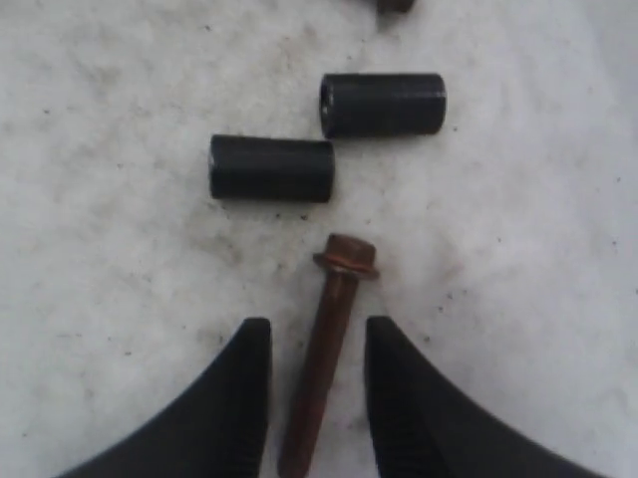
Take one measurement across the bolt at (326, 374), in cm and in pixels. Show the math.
Real size ≈ 6.5 cm
Endpoints: (313, 452), (351, 237)
Apparent size = √((351 - 313)² + (452 - 237)²) = 218 px
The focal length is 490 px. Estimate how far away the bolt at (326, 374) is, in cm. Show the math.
Distance from the camera = focal length × real size / apparent size = 490 × 6.5 / 218 = 14.6 cm
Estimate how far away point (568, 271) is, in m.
0.16
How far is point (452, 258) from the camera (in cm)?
15.5
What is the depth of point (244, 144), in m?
0.13
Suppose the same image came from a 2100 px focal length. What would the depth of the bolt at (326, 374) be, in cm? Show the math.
Distance from the camera = focal length × real size / apparent size = 2100 × 6.5 / 218 = 62.6 cm
